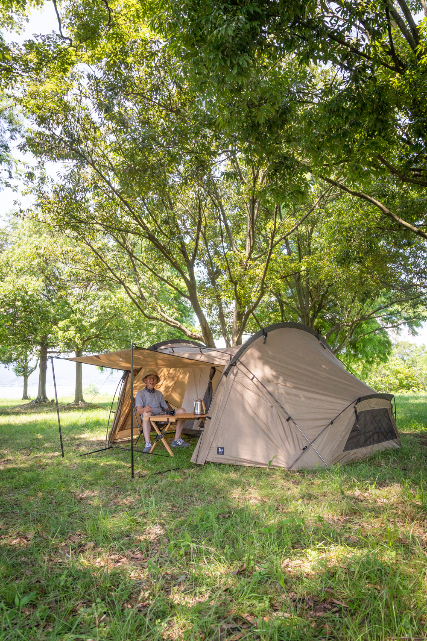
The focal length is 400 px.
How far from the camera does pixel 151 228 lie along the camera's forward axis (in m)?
9.65

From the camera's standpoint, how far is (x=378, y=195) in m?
7.64

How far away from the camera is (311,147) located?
5.12m

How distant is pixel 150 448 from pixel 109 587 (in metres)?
3.84

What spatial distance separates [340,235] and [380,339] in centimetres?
881

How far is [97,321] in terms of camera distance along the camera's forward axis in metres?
15.0

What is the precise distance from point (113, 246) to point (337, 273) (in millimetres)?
6679

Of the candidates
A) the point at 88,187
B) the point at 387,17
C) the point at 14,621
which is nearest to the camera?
the point at 14,621

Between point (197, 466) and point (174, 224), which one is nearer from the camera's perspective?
point (197, 466)

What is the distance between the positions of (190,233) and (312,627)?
9.44 m

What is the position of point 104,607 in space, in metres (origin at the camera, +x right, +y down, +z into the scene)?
(-0.67, 1.76, 2.45)

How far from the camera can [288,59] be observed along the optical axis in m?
7.95

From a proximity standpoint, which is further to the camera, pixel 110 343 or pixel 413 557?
pixel 110 343

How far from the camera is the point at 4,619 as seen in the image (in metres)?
2.34

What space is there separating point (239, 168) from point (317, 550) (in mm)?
7464

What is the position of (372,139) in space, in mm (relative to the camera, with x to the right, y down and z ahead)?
(1980, -2245, 4945)

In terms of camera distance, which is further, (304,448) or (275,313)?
(275,313)

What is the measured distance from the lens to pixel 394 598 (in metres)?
2.42

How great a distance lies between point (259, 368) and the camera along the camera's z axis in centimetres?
608

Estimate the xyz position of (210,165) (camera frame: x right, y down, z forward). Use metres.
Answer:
(-0.06, -3.02, 7.75)

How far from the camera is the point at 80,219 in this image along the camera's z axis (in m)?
9.27

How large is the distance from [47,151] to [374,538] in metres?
8.47

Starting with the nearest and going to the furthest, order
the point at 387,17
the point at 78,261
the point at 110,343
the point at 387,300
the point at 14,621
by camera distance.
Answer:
the point at 14,621
the point at 387,17
the point at 78,261
the point at 387,300
the point at 110,343
